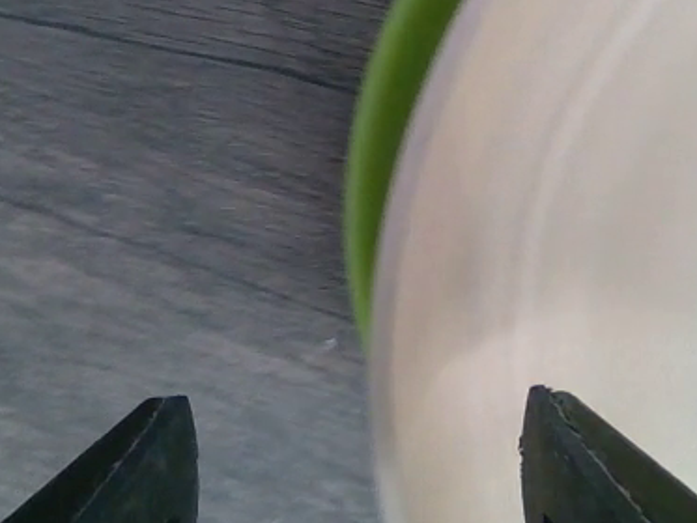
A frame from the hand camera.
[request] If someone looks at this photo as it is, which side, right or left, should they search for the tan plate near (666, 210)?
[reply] Right.
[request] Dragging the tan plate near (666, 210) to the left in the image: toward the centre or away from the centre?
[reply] Toward the centre.
